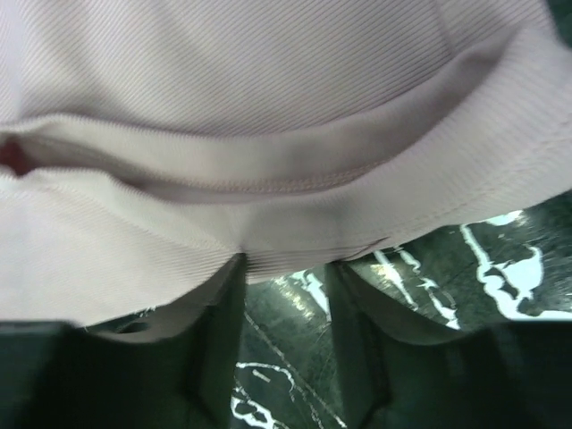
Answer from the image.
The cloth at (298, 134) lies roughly 5 cm from the fingertips.
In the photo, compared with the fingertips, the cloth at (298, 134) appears higher.
